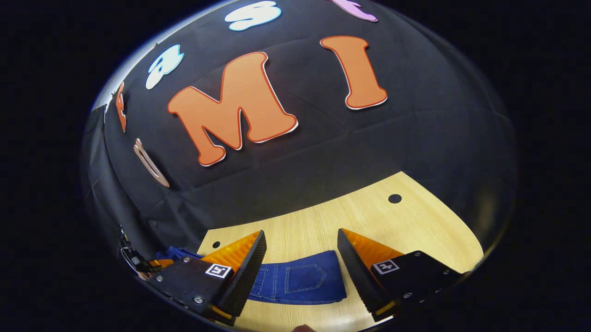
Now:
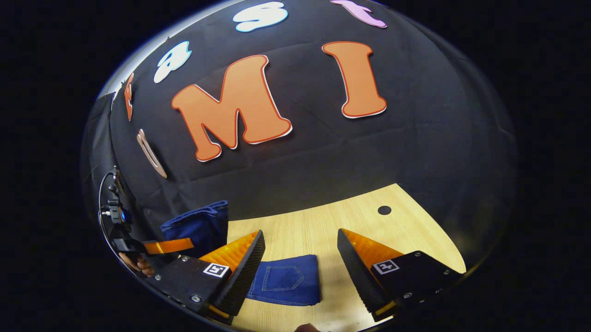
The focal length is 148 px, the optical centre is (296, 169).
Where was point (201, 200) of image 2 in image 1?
[207, 207]
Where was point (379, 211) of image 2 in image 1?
[390, 200]
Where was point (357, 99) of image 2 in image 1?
[359, 91]
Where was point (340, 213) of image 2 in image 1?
[352, 206]
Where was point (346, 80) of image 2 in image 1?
[347, 73]
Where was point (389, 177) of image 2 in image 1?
[395, 166]
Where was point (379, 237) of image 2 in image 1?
[394, 225]
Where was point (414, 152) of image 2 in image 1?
[416, 140]
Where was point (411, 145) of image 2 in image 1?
[412, 132]
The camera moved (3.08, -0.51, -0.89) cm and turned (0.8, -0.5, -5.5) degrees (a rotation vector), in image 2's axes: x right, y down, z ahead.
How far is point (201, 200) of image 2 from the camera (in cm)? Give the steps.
Same point in image 1: (207, 207)
Lens distortion: too large to triangulate
Depth ≈ 52.7 cm
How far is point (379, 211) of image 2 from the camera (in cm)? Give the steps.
Same point in image 1: (390, 200)
Lens distortion: too large to triangulate
Depth ≈ 46.7 cm
